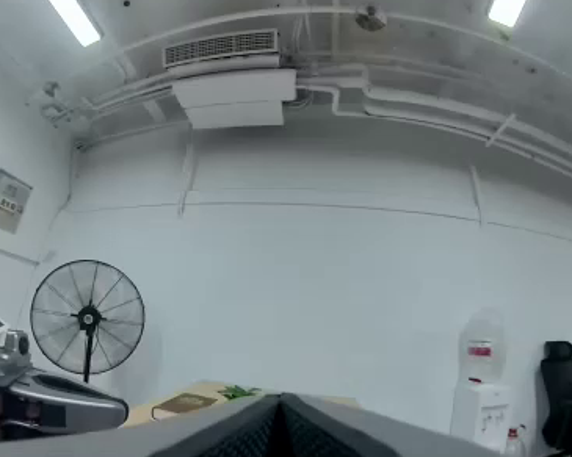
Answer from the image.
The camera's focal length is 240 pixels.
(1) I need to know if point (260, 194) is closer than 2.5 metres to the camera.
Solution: Yes.
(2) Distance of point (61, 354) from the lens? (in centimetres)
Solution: Around 109.5 centimetres.
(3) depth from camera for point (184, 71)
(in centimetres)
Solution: Around 167.8 centimetres.
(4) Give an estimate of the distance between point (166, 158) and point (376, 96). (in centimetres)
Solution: Around 201.2 centimetres.
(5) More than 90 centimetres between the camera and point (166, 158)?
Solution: Yes.
